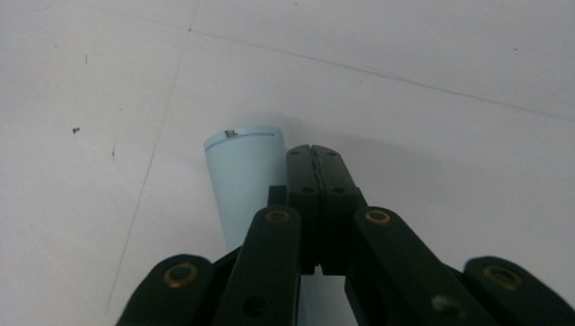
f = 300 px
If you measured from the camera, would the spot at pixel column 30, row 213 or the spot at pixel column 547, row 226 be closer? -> The spot at pixel column 547, row 226
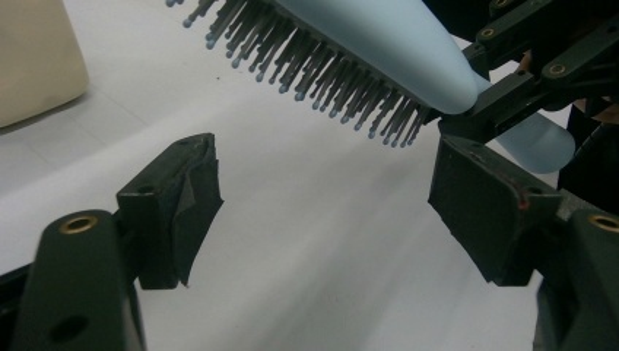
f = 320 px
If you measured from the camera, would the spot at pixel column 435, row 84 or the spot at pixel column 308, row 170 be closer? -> The spot at pixel column 435, row 84
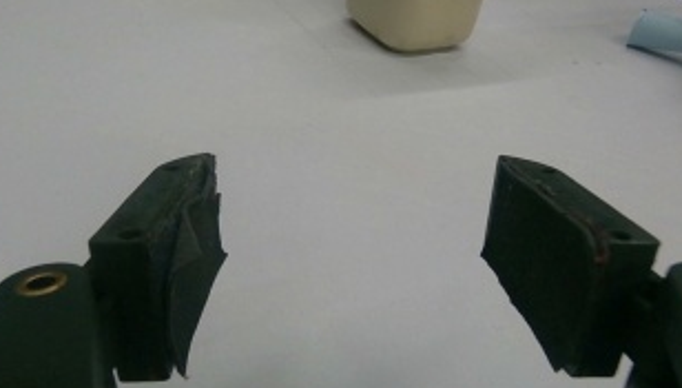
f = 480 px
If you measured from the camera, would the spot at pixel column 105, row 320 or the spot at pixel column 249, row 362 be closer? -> The spot at pixel column 105, row 320
